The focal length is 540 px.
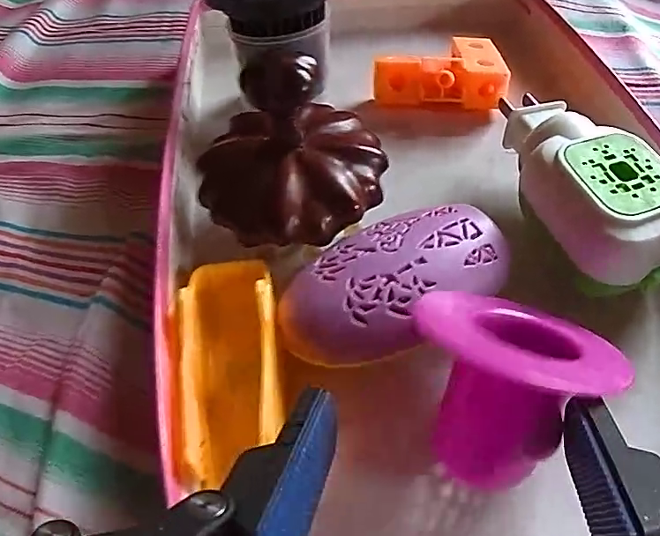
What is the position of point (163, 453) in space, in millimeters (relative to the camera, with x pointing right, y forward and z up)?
(-41, 120, -43)

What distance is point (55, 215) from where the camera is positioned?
0.218 meters

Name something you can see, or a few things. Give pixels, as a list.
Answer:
- magenta flanged cup (506, 392)

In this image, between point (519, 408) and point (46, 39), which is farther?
point (46, 39)

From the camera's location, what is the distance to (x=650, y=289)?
0.171m

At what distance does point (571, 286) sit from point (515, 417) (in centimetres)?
8.1

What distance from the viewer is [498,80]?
217 millimetres

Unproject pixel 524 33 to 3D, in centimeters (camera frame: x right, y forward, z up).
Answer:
(10.4, 26.9, 13.2)

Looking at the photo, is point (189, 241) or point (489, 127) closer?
point (189, 241)

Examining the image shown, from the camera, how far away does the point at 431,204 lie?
0.661ft

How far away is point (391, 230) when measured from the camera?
0.529 feet

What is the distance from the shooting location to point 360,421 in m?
0.153

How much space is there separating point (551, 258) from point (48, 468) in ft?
0.603

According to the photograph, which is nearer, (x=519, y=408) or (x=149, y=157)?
(x=519, y=408)

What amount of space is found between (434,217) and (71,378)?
0.128 meters

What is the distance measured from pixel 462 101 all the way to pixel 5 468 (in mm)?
230

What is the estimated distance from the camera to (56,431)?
0.149 metres

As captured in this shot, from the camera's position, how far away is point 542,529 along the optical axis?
0.129m
